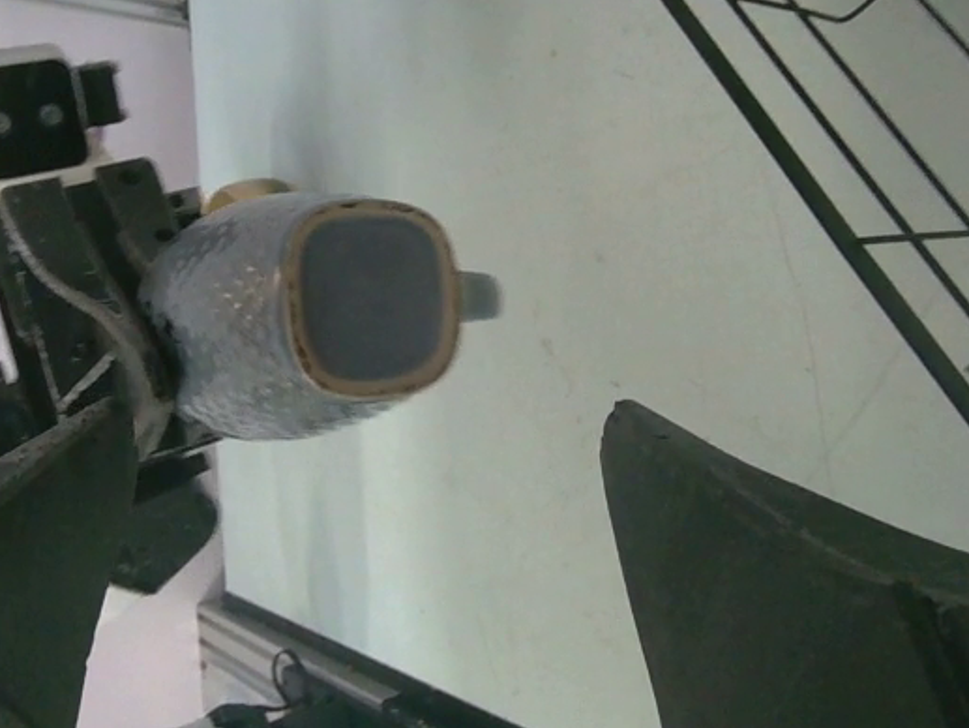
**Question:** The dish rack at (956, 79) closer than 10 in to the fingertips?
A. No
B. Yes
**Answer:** A

